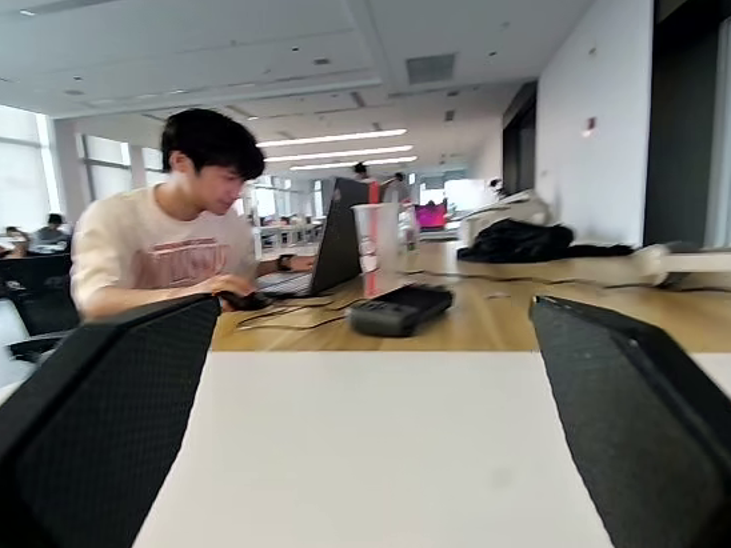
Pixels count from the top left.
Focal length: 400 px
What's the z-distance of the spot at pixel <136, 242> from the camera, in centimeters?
about 85 centimeters
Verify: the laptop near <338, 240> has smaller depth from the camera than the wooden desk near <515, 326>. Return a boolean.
false
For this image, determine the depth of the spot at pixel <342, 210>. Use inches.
about 30 inches
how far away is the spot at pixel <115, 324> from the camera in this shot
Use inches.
about 3 inches
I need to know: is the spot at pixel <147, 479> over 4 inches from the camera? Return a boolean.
false
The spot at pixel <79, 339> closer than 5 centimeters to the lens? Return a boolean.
false
